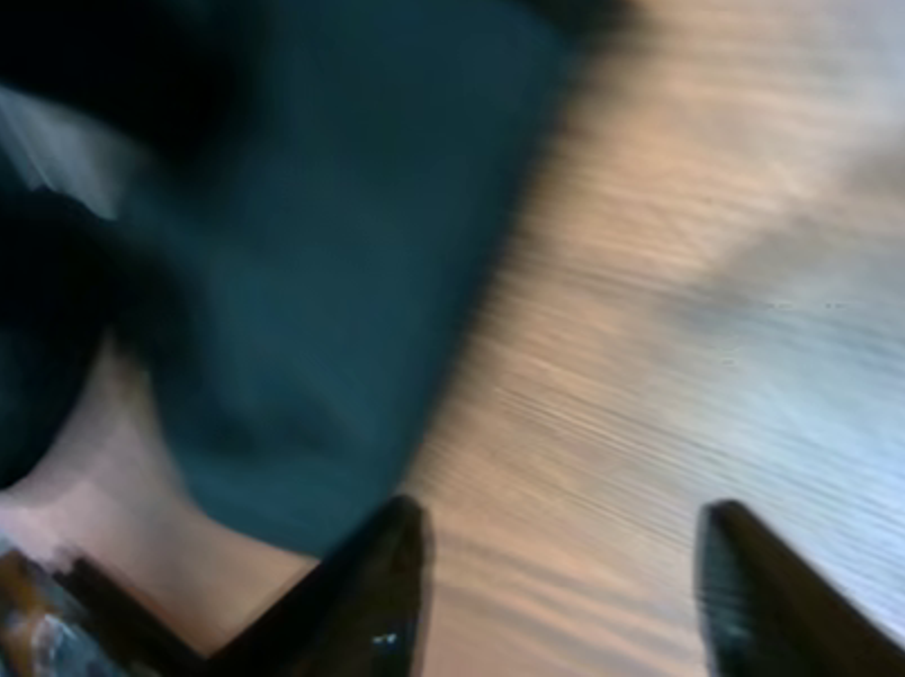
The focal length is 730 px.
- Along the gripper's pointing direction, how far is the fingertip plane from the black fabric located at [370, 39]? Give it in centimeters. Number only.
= 10
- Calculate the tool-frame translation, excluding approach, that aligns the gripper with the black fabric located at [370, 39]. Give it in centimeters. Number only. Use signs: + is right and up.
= -4, 5
